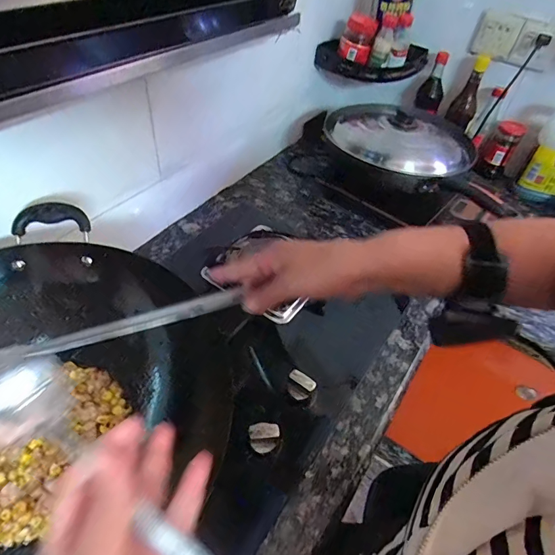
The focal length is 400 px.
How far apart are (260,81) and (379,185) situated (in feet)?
1.955

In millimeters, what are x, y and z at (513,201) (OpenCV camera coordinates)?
(634, -204, 1077)

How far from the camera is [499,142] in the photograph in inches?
42.74

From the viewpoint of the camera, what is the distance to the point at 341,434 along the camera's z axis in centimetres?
56.0

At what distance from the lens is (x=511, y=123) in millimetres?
1089

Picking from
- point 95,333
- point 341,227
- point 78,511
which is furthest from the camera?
point 341,227

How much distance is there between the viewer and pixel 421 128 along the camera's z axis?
85.2 centimetres

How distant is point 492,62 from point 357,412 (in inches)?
39.66

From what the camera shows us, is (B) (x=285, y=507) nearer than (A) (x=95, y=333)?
No

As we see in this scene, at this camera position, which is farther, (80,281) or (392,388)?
(392,388)

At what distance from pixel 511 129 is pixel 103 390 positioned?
45.61 inches

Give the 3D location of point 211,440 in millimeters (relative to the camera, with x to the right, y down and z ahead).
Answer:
(-86, 212, 522)

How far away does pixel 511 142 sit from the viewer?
3.512ft

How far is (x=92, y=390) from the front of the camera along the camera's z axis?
1.547ft

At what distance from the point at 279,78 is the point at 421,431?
1147 mm

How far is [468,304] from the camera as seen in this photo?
353 millimetres

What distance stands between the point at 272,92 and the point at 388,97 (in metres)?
0.354

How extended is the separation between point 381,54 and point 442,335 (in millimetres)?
902

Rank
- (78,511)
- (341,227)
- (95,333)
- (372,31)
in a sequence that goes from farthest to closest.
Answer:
(372,31) → (341,227) → (95,333) → (78,511)

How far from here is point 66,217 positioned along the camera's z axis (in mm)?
513

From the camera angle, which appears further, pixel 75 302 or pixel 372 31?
pixel 372 31

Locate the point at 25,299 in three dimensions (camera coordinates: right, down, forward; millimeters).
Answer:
(-307, 27, 487)

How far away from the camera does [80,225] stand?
514mm
